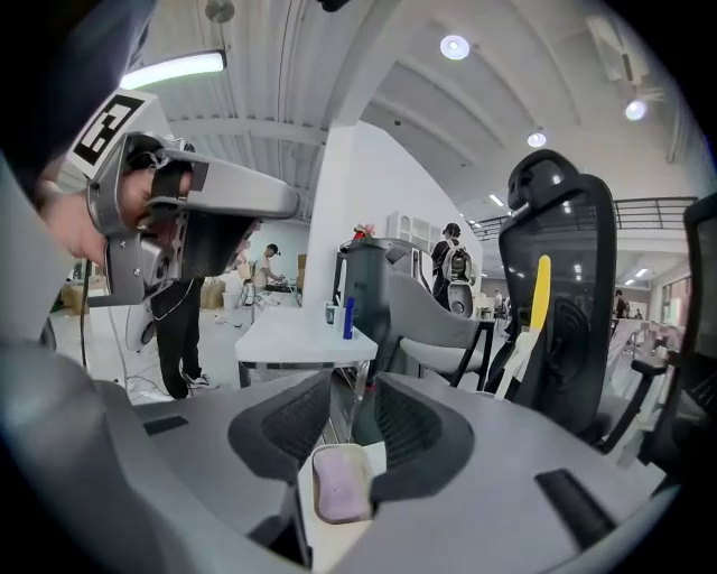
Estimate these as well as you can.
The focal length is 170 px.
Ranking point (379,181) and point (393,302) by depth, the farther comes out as point (379,181).
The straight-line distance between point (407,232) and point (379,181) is 90 centimeters.
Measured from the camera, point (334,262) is 139 centimeters away.
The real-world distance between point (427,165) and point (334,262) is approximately 594 centimeters.
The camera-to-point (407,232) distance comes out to 239 centimeters.
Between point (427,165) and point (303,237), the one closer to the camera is point (303,237).
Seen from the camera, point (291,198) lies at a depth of 11 centimeters.
